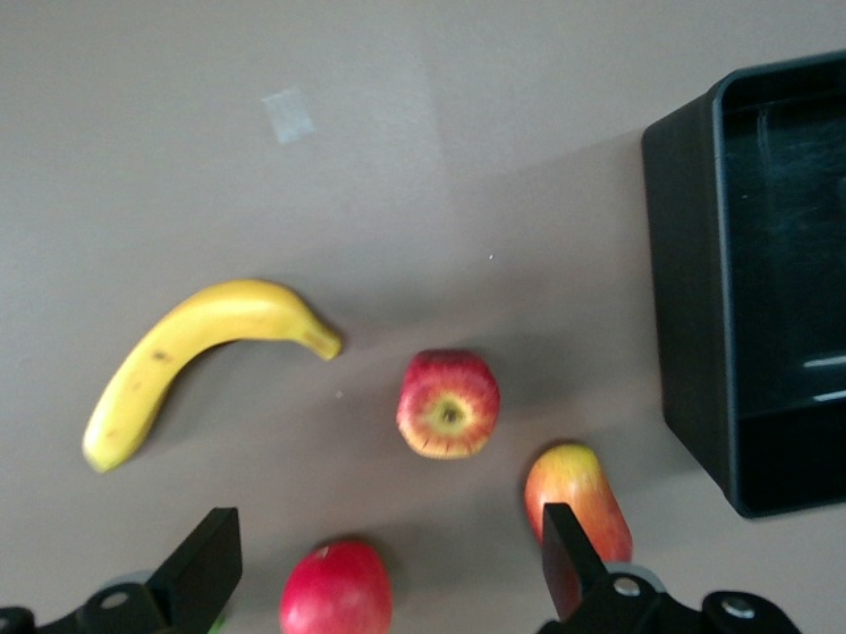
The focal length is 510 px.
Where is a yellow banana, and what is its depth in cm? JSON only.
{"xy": [198, 349], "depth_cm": 32.5}
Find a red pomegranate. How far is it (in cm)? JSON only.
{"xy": [336, 591], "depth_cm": 34.3}
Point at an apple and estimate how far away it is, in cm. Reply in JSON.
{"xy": [448, 404], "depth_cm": 31.1}
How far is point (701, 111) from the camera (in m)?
0.254
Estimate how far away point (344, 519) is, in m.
0.390
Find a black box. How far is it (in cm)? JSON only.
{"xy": [688, 303], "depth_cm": 30.8}
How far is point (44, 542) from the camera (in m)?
0.385
